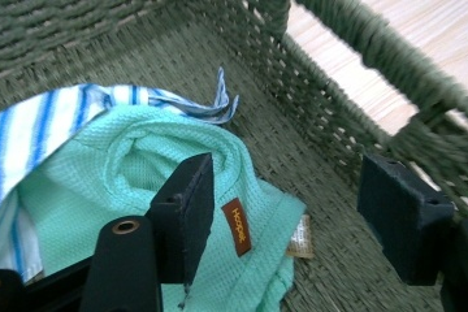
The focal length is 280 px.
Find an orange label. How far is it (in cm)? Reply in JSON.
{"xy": [233, 209], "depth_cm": 17.0}
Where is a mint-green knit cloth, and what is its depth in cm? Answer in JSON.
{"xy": [95, 185], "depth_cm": 15.4}
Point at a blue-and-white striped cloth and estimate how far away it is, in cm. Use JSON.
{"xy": [30, 129], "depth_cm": 12.7}
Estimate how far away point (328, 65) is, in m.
0.243
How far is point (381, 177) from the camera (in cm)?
8.7
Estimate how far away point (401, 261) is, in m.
0.076
